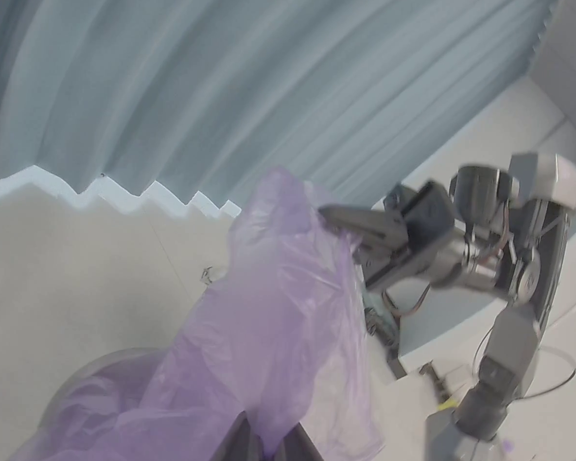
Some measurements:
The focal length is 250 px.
The difference in camera distance, pixel (427, 103) minus pixel (40, 240), is 95.4 centimetres.
The picture puts pixel (183, 304) at a depth of 58.6 centimetres.
Of pixel (473, 191) and pixel (437, 241), the lower depth value goes to pixel (437, 241).
